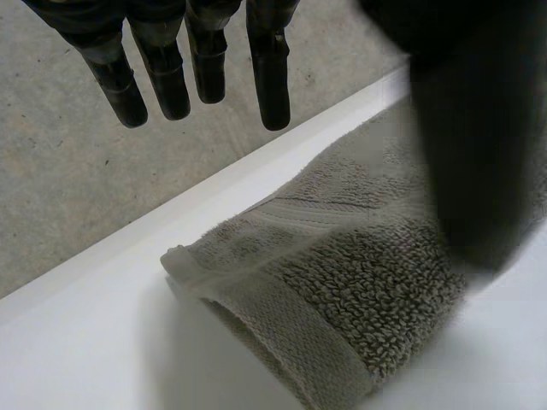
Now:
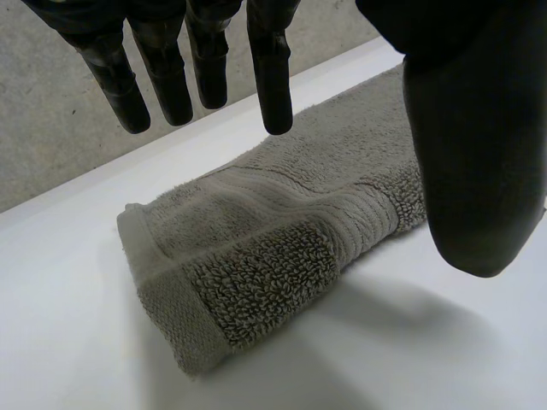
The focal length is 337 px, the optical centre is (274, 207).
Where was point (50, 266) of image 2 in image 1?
[111, 364]
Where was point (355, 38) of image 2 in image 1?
[389, 63]
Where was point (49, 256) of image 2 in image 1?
[105, 347]
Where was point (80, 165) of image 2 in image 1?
[114, 220]
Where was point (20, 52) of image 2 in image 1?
[51, 103]
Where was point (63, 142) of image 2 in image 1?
[96, 196]
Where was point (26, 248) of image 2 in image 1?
[69, 333]
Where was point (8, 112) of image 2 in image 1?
[38, 168]
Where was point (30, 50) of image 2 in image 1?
[61, 101]
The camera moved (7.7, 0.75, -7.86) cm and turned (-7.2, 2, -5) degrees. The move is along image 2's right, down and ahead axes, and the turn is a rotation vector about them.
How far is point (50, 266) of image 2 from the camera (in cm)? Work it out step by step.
Same point in image 1: (111, 364)
Lens distortion: small
Without the rotation = (111, 364) rotated by (7.2, -2, 5) degrees = (93, 303)
Disparity in x = 93 - 50 = 43 px
Pixels from centre = 93 - 274 = -181 px
Depth = (focal length · move right - pixels from centre · move ahead) / disparity = (337 · 7.7 - (-181) · (-7.86)) / 43 = (2594.9 - 1422.66) / 43 = 1172.24 / 43 = 27.3 cm
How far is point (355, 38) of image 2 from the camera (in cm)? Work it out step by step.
Same point in image 1: (389, 63)
Lens distortion: small
Without the rotation = (389, 63) rotated by (7.2, -2, 5) degrees = (397, 23)
Disparity in x = 397 - 355 = 42 px
Pixels from centre = 397 - 274 = 123 px
Depth = (focal length · move right - pixels from centre · move ahead) / disparity = (337 · 7.7 - 123 · (-7.86)) / 42 = (2594.9 - (-966.78)) / 42 = 3561.68 / 42 = 84.8 cm
